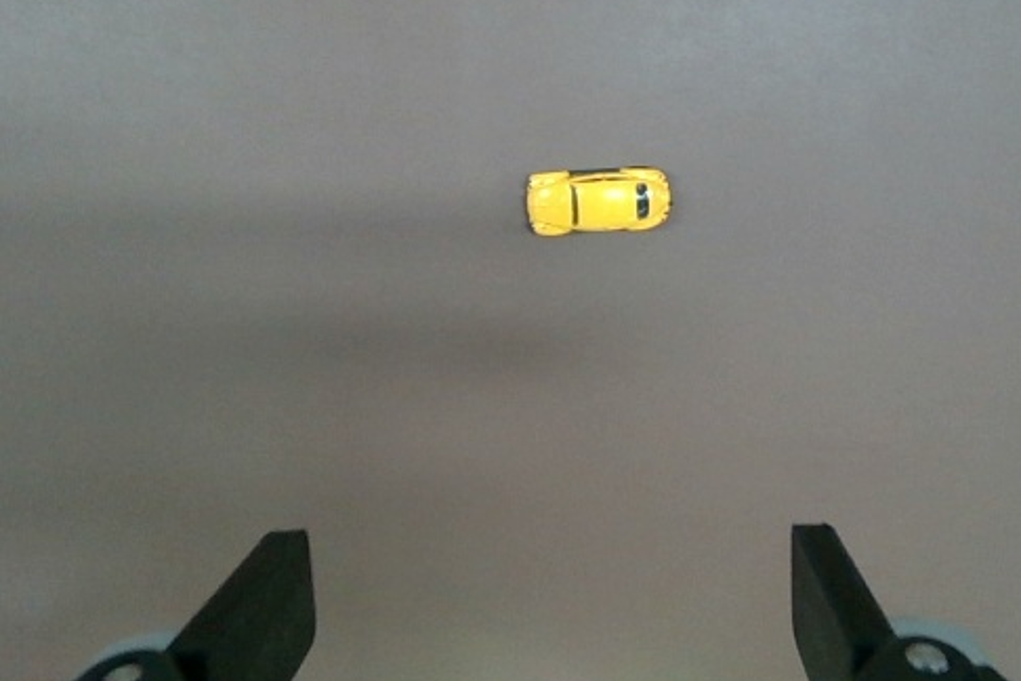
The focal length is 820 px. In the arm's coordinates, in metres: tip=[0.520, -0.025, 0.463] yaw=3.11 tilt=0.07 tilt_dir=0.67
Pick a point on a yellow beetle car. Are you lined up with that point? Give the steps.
Yellow beetle car: pixel (629, 198)
Going straight down, the gripper lands at: (619, 228)
Offset right in the picture ≈ 0.008 m
Offset up in the picture ≈ 0.022 m
Picture right, in the arm's axes = (cos(yaw), sin(yaw)) = (cos(3.11), sin(3.11)) = (-1.000, 0.032)
Picture up, in the arm's axes = (-sin(yaw), cos(yaw)) = (-0.032, -1.000)
Move = offset right × picture right + offset up × picture up = 0.008 × (-1.000, 0.032) + 0.022 × (-0.032, -1.000) = (-0.009, -0.022) m
Target = tip + move = (0.520, -0.025) + (-0.009, -0.022) = (0.511, -0.047) m
Length of the move = √((-0.009)² + (-0.022)²) = 0.024 m
Lined up (within 0.02 m)? 0.024 ≥ 0.02, so no
